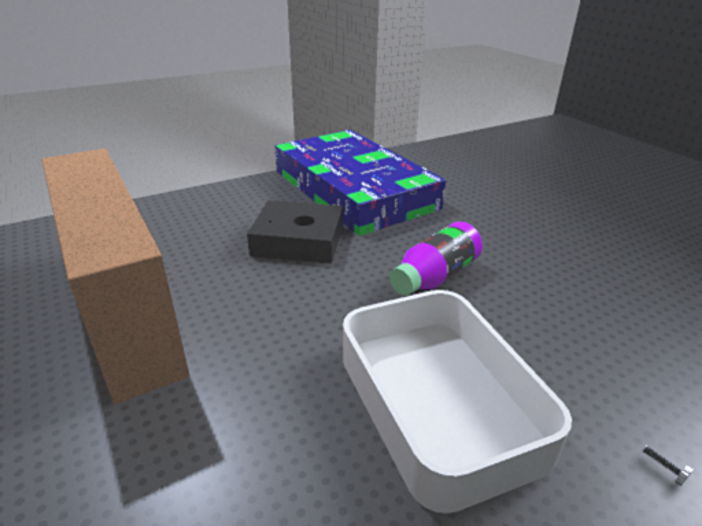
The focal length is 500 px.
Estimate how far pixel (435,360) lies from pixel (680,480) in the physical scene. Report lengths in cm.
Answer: 19.0
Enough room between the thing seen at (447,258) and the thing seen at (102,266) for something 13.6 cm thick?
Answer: Yes
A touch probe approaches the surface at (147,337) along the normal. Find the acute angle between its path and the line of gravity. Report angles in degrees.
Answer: 90
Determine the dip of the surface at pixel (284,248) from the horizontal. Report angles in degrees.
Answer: 90
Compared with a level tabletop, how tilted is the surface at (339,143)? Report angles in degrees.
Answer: 0
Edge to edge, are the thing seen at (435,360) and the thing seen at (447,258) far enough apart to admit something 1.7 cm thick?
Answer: Yes
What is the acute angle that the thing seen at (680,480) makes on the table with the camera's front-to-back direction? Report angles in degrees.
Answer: 38
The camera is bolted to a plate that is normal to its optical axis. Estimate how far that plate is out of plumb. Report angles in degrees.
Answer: 34
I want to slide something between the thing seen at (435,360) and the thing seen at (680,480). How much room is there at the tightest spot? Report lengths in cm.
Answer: 6.0
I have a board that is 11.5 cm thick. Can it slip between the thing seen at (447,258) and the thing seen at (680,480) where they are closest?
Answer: Yes
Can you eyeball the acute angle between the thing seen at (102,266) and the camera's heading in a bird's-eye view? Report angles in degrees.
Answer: 31
